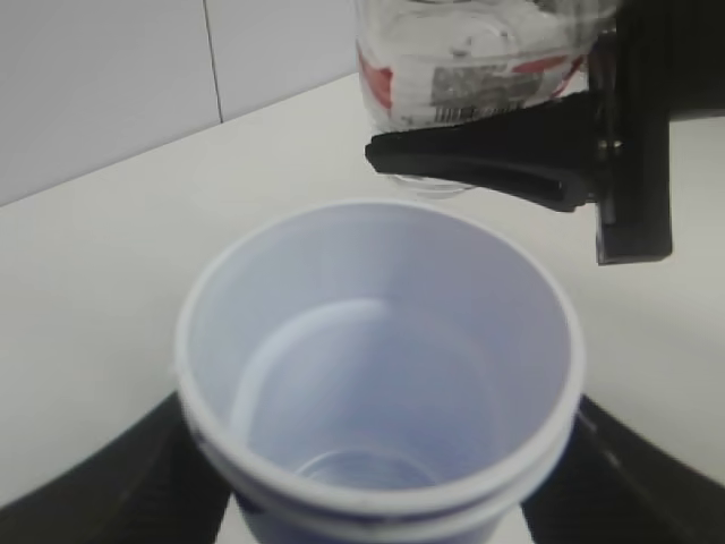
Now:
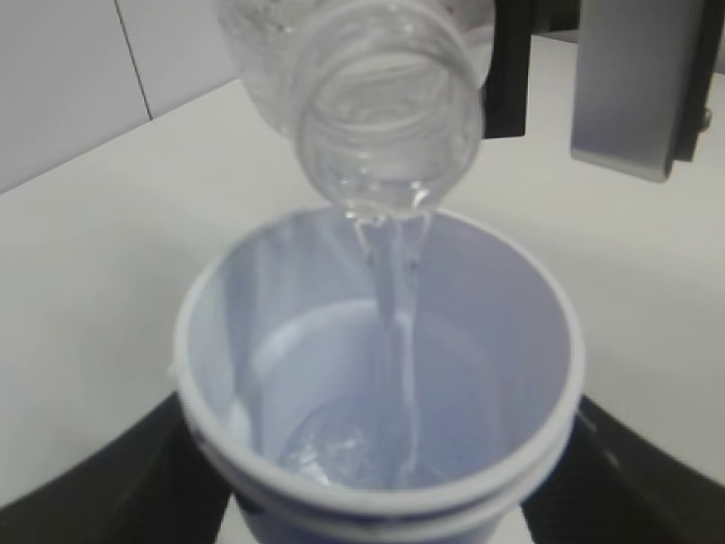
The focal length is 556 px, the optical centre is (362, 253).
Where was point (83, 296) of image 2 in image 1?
[145, 285]
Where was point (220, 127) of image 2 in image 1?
[286, 136]
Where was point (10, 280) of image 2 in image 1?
[79, 261]
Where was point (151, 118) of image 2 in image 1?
[221, 121]
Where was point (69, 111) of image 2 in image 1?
[149, 107]
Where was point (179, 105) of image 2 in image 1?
[249, 112]
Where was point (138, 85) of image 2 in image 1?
[215, 89]
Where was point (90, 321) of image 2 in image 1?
[150, 310]
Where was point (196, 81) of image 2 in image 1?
[268, 89]
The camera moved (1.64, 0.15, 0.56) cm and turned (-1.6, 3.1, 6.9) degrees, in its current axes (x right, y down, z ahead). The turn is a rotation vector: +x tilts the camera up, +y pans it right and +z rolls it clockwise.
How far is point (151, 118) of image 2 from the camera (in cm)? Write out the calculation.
Same point in image 1: (221, 121)
Lens distortion: small
Without the rotation = (221, 121) rotated by (1.6, -3.1, -6.9) degrees = (171, 122)
Disparity in x = 171 - 151 = 20 px
Pixels from centre = 171 - 362 = -191 px
Depth = (focal length × move right - pixels from centre × move ahead) / disparity = (556 × 1.64 - (-191) × 0.56) / 20 = (911.84 - (-106.96)) / 20 = 1018.8 / 20 = 50.9 cm
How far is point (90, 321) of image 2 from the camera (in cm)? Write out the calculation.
Same point in image 1: (150, 310)
Lens distortion: small
Without the rotation = (150, 310) rotated by (1.6, -3.1, -6.9) degrees = (123, 323)
Disparity in x = 123 - 90 = 33 px
Pixels from centre = 123 - 362 = -239 px
Depth = (focal length × move right - pixels from centre × move ahead) / disparity = (556 × 1.64 - (-239) × 0.56) / 33 = (911.84 - (-133.84)) / 33 = 1045.68 / 33 = 31.7 cm
